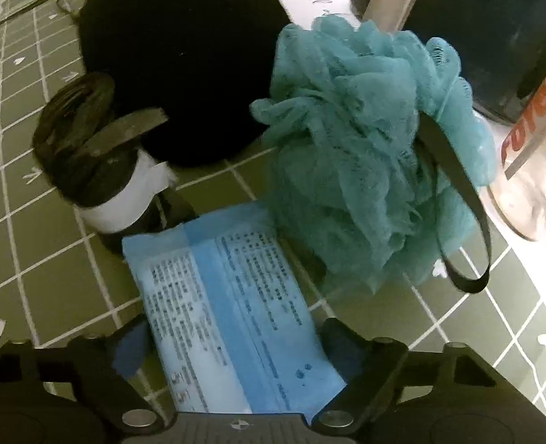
Which one is less deep in the scene, pixel (311,264) or pixel (453,351)?
Answer: Pixel (453,351)
Which one is less deep in the scene, pixel (409,290) or pixel (406,197)?
Answer: Pixel (406,197)
Which one is less deep in the scene, pixel (66,120) or pixel (164,9)?
Answer: Pixel (66,120)
Where along the depth axis is pixel (253,247), counting from the camera (millimeters)?
Answer: 144 mm
dist pixel (453,351) to pixel (409,290) (millimeters)?
Answer: 80 mm
